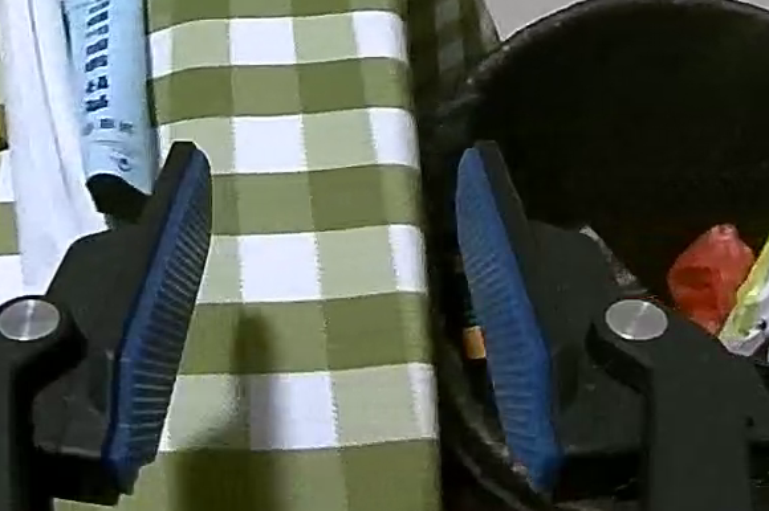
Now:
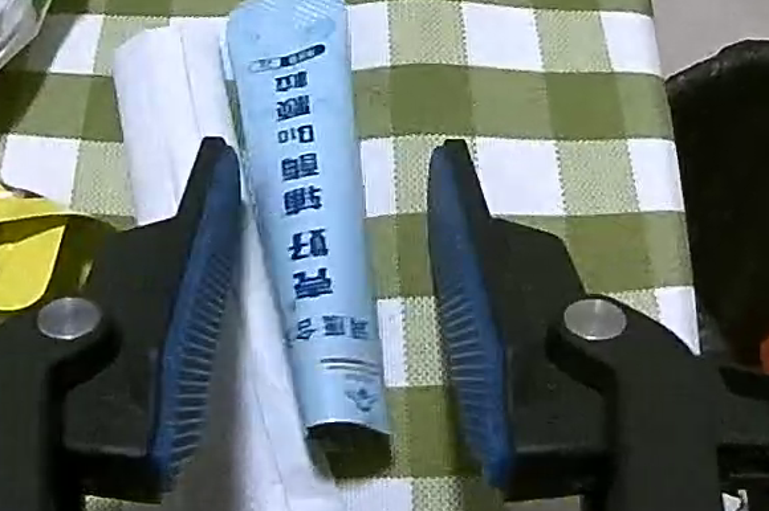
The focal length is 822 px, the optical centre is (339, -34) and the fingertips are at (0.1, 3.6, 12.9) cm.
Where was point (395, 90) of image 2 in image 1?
out of view
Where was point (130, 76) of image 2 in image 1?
out of view
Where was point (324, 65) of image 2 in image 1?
out of view
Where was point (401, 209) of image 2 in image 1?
[174, 69]
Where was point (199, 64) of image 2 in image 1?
out of view
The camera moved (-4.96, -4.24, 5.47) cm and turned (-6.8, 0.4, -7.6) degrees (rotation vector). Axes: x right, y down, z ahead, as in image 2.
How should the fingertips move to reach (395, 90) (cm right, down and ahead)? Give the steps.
In image 1: out of view, so can't triangulate
Depth ~ 14.1 cm
Right of the camera = (x - centre x) * depth / focal length = (395 - 339) * 14.1 / 822 = 1.0 cm
Down from the camera = (y - centre y) * depth / focal length = (90 - (-34)) * 14.1 / 822 = 2.1 cm
Offset = (right, down, depth) - fingertips = (1.0, 2.1, 14.1) - (0.1, 3.6, 12.9) = (0.9, -1.5, 1.2) cm
Between the fingers? no
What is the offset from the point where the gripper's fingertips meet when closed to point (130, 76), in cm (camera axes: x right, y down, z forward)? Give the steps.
In image 1: out of view, so can't triangulate
Depth ~ 13.8 cm
Right of the camera = (x - centre x) * depth / focal length = (130 - 339) * 13.8 / 822 = -3.5 cm
Down from the camera = (y - centre y) * depth / focal length = (76 - (-34)) * 13.8 / 822 = 1.8 cm
Offset = (right, down, depth) - fingertips = (-3.5, 1.8, 13.8) - (0.1, 3.6, 12.9) = (-3.6, -1.8, 0.9) cm
Between the fingers? maybe
